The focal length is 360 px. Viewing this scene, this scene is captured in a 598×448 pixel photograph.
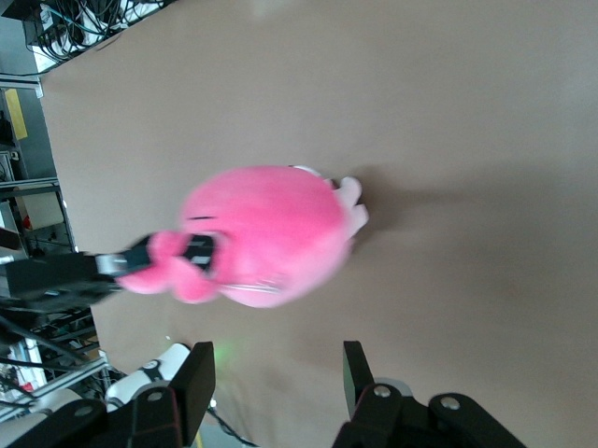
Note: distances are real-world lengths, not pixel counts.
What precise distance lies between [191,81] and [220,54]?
120 millimetres

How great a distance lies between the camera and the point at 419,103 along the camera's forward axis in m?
0.578

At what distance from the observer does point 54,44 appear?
4.093ft

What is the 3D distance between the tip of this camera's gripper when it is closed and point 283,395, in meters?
0.865

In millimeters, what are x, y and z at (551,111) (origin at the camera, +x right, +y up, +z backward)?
(335, 153, -479)

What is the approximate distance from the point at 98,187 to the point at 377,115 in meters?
1.091

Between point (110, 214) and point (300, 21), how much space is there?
3.187 feet

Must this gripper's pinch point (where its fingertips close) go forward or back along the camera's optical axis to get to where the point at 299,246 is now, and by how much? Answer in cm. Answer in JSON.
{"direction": "forward", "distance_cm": 15.3}

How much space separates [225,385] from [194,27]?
981 millimetres

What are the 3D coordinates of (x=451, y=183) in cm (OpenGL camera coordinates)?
(24.0, 6.7, -57.5)

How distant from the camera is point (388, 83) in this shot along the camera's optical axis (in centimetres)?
59.9

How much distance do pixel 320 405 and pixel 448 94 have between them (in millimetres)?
729

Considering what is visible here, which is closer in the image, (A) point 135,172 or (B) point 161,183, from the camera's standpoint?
(B) point 161,183

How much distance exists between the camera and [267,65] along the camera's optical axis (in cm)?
73.6

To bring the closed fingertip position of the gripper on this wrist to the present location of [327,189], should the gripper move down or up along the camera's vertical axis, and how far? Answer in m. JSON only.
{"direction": "up", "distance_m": 0.096}

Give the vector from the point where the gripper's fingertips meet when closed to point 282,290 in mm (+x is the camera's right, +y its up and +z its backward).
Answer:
(-6, 2, -155)

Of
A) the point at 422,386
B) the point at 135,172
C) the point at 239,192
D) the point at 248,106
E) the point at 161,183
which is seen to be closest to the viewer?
the point at 239,192

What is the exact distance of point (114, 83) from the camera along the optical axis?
1.083m

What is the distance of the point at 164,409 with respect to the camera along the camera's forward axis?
0.345ft

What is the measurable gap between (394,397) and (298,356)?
804mm

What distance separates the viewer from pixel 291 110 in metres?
0.724

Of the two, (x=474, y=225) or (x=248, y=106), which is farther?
(x=248, y=106)

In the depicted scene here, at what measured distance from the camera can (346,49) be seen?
629 millimetres

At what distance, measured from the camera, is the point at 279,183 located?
33.9 centimetres

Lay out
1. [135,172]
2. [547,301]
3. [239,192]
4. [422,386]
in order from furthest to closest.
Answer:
[135,172] → [422,386] → [547,301] → [239,192]

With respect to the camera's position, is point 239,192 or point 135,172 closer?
point 239,192

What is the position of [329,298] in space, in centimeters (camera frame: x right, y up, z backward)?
(6.0, -15.6, -77.6)
